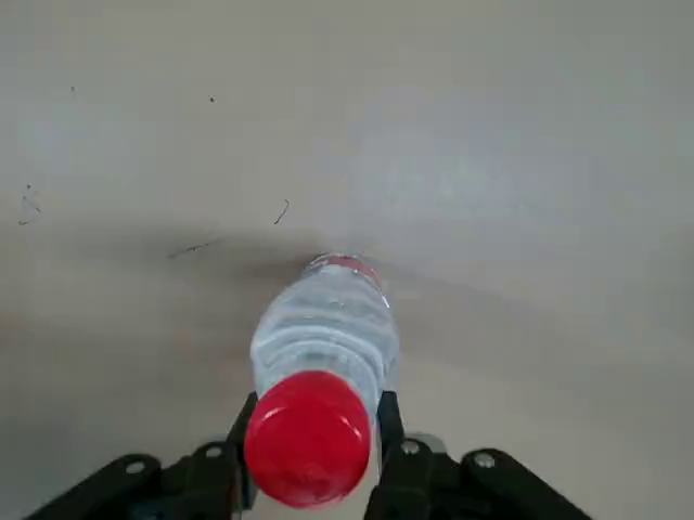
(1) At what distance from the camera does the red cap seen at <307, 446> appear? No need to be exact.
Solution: About 0.11 m from the camera.
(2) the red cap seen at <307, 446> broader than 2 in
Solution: No.
